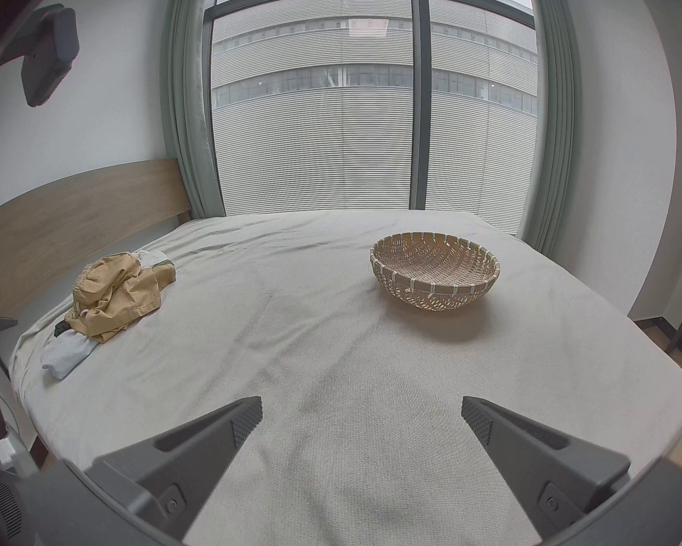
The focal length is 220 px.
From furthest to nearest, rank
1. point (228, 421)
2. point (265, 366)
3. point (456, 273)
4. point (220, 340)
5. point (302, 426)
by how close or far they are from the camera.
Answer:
point (456, 273), point (220, 340), point (265, 366), point (302, 426), point (228, 421)

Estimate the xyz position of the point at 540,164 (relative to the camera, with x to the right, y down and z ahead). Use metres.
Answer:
(1.272, -0.745, 0.976)

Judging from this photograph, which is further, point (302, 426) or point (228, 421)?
point (302, 426)

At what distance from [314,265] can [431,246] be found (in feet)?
1.057

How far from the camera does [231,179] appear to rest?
1458mm

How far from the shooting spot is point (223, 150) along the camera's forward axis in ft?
4.518

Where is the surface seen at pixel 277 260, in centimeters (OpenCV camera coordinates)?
(-18.9, -3.9, 63.8)

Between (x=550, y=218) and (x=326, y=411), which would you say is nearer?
(x=326, y=411)

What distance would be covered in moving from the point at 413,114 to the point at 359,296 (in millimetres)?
1386

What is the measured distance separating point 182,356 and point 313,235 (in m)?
0.622

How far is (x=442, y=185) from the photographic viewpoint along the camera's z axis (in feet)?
4.234

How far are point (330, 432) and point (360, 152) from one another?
1.505 meters

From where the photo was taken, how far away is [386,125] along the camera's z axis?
4.091 ft

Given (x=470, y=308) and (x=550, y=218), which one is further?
(x=550, y=218)

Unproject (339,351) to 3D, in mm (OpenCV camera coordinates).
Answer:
(-3, 115, 308)

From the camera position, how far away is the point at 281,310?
1.363 feet

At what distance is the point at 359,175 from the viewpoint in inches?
55.23

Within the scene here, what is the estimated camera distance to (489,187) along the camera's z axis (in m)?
1.236

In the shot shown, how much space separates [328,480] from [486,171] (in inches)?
66.37

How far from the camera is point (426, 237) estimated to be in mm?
543

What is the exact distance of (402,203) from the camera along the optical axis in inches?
57.49

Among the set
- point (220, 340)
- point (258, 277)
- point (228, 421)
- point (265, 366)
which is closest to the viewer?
point (228, 421)

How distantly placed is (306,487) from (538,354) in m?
0.375
